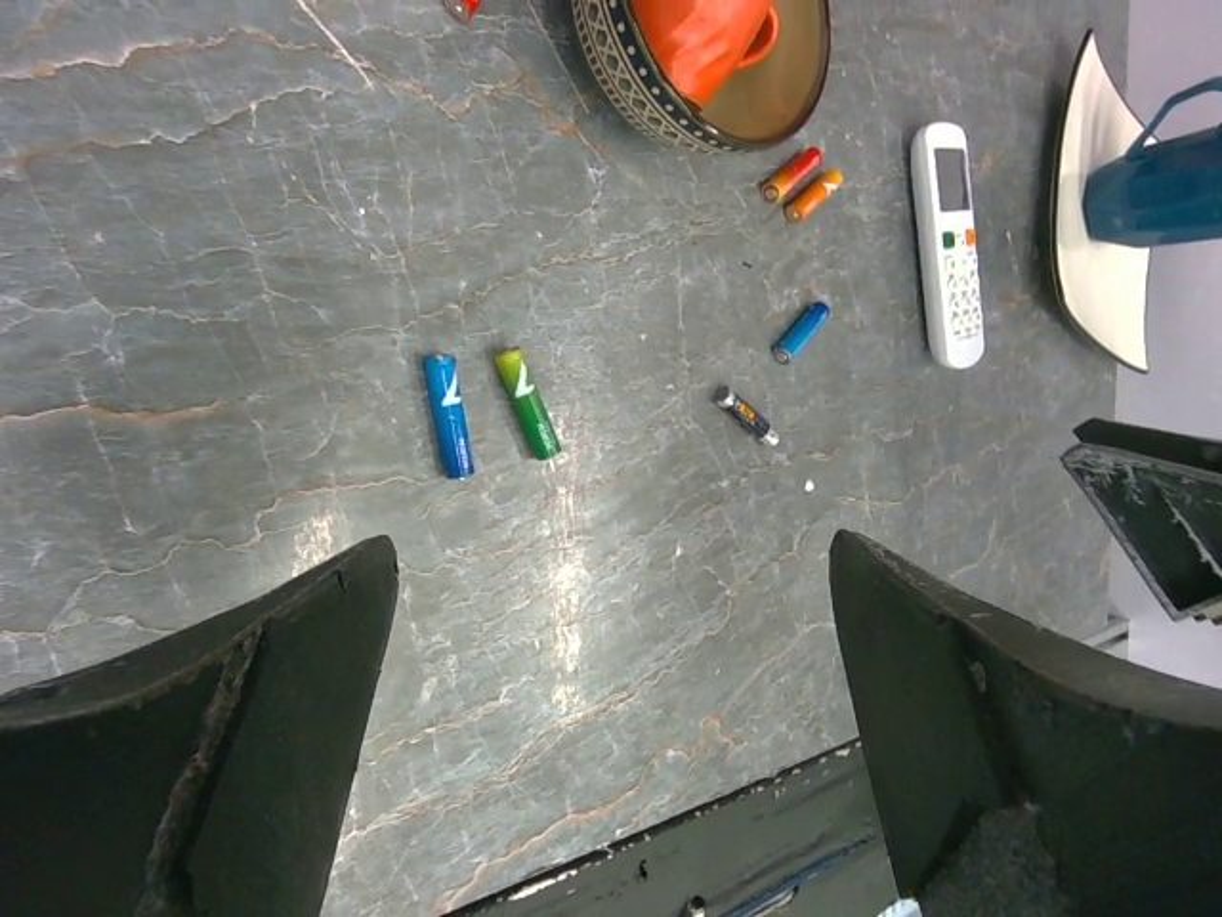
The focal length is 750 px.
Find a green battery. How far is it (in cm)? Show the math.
Pixel: (510, 362)
Edge pixels: (506, 352), (550, 458)
Span in pixels = √((550 − 506)² + (458 − 352)²) = 115 px
True span ≈ 4.3 cm
Distance from the camera = focal length × true span / span in pixels = 750 × 4.3 / 115 = 28.0 cm
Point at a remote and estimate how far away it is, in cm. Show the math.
Pixel: (940, 144)
Edge pixels: (935, 122), (960, 368)
Span in pixels = √((960 − 935)² + (368 − 122)²) = 247 px
True span ≈ 14.5 cm
Distance from the camera = focal length × true span / span in pixels = 750 × 14.5 / 247 = 44.0 cm
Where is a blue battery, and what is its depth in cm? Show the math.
Pixel: (447, 409)
Edge pixels: (438, 356), (460, 478)
Span in pixels = √((460 − 438)² + (478 − 356)²) = 124 px
True span ≈ 4.2 cm
Distance from the camera = focal length × true span / span in pixels = 750 × 4.2 / 124 = 25.4 cm
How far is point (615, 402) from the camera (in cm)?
31.3
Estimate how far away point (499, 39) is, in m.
0.272
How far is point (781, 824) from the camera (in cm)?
39.3
